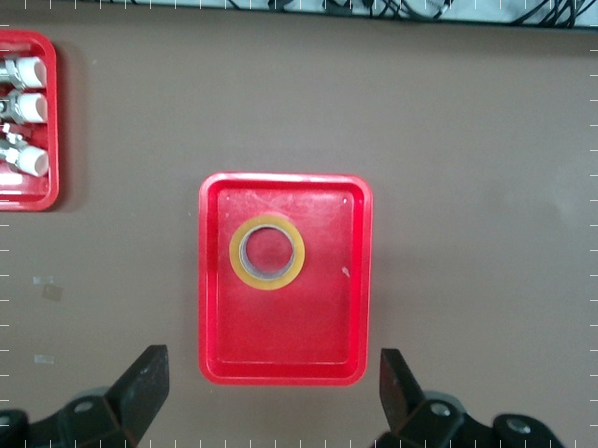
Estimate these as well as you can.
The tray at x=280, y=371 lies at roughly 23.0 in from the camera.
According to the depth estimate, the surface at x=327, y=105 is 22.7 in from the camera.
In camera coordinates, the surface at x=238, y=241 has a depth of 21.0 in.
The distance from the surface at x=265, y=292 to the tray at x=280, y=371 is 5.1 in.
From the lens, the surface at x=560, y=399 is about 24.1 in away.
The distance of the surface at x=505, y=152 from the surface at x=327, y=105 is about 11.8 in.
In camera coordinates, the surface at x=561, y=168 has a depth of 23.2 in.
